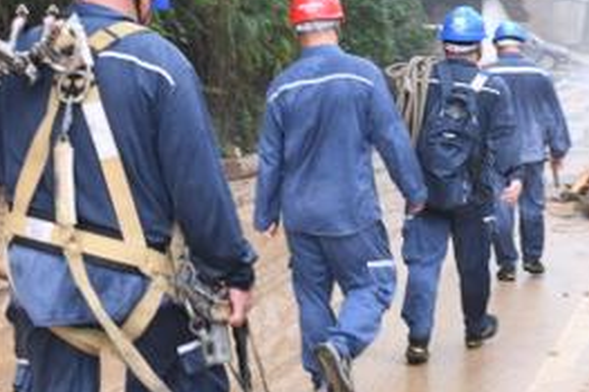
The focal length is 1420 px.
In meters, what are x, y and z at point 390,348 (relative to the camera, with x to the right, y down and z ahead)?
(0.56, 0.89, 8.28)

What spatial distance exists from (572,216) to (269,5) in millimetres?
4892

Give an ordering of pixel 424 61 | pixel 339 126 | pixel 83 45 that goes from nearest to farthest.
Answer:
1. pixel 83 45
2. pixel 339 126
3. pixel 424 61

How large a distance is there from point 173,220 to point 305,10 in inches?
114

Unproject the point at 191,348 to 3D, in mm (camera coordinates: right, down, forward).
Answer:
(-302, 447, 4175)

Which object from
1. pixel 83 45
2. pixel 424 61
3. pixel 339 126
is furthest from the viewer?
pixel 424 61

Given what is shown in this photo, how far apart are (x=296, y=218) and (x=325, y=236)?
168 millimetres

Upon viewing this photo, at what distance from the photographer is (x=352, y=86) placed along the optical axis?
270 inches

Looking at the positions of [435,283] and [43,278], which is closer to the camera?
[43,278]

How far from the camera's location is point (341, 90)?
6.85m

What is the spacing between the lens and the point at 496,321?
8.68 m

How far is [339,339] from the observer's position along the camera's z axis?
6.80m

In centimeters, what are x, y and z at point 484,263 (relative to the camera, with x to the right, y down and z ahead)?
(110, 39, 820)

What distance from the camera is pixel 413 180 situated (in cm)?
718

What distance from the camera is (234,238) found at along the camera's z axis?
13.7 ft

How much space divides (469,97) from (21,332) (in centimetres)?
431

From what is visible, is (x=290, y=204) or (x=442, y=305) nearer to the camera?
(x=290, y=204)

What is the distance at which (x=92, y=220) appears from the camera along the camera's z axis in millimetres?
4034

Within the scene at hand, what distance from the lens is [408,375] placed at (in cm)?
767

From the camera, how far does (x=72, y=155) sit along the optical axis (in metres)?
4.02

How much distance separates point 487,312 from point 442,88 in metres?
1.60

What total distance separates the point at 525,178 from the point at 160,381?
7.43 meters

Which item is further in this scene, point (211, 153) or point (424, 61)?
point (424, 61)
